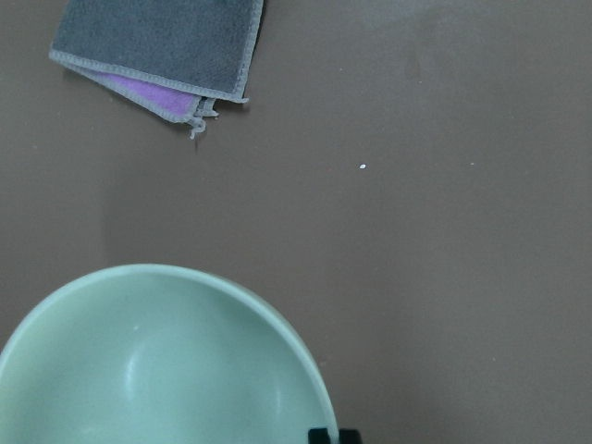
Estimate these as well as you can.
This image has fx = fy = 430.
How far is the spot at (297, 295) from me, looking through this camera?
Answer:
Its depth is about 26.5 cm.
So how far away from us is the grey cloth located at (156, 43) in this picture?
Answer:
Somewhere near 27.2 cm.
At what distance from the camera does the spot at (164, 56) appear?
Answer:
Approximately 27.1 cm.
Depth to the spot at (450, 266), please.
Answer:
That's 24.9 cm.
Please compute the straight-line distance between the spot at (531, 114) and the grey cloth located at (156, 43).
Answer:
23.0 cm or so.
